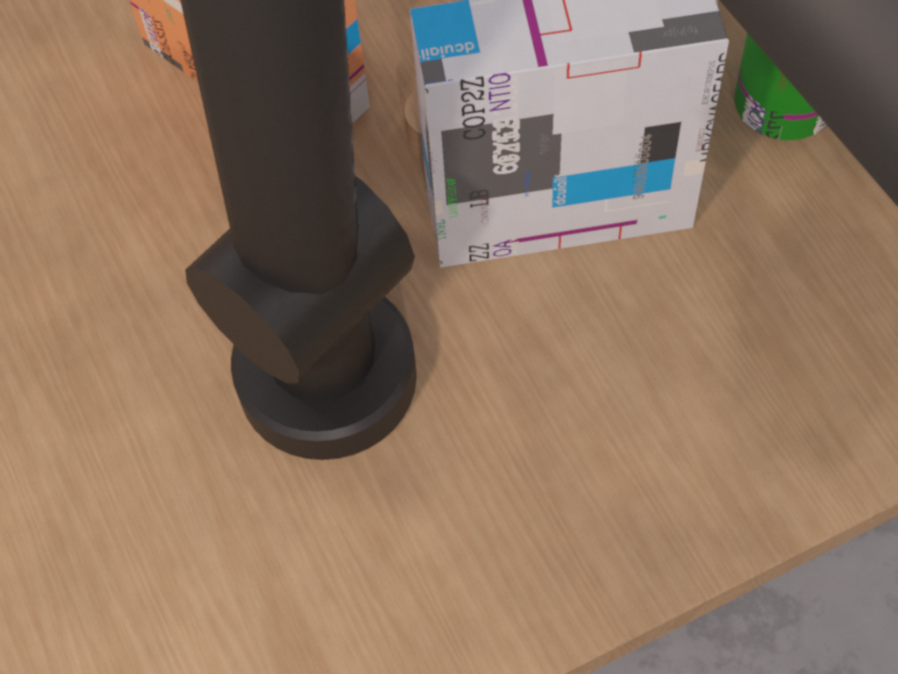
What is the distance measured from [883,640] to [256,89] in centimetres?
116.3

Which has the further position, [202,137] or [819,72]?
[202,137]

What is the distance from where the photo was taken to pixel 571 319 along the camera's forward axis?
91.4 cm

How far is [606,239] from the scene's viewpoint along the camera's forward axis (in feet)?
3.072

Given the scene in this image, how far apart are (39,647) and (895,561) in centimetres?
102.7

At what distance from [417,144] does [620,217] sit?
0.469ft

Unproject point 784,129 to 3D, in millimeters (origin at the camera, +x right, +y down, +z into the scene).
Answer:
(214, -132, 953)

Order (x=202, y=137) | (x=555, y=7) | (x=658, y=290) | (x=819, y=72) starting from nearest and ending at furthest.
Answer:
(x=819, y=72) < (x=555, y=7) < (x=658, y=290) < (x=202, y=137)

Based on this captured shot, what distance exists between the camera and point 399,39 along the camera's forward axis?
3.356ft

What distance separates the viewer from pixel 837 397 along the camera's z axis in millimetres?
882

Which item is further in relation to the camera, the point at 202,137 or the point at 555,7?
the point at 202,137

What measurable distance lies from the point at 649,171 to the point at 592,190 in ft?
0.116

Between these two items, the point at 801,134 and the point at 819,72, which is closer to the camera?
the point at 819,72

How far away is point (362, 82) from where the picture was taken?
96.9cm

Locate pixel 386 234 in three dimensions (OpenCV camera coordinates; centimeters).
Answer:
(-3.2, -5.2, 76.6)

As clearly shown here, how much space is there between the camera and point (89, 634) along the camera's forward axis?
2.725 feet

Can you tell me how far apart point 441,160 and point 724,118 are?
0.241m

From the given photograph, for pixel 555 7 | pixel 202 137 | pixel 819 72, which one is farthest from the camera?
pixel 202 137

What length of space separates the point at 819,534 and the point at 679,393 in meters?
0.115

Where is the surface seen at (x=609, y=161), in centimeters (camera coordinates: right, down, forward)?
(9.2, -10.1, 86.2)

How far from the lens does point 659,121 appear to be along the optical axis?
835mm

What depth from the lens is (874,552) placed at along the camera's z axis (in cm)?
158.3

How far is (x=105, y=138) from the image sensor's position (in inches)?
39.09
